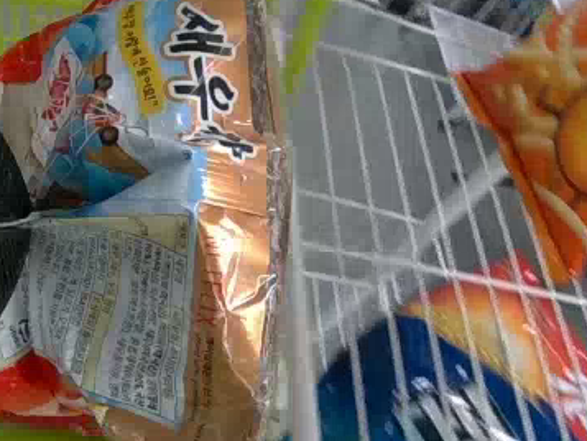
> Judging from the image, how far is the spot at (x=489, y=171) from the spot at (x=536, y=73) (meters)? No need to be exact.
0.18 m
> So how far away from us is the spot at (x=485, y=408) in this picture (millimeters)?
361 mm
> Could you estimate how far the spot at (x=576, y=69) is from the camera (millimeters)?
389 mm
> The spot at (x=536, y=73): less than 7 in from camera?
No
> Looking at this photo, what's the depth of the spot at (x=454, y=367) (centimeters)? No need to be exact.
37 cm
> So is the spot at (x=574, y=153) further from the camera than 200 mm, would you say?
Yes
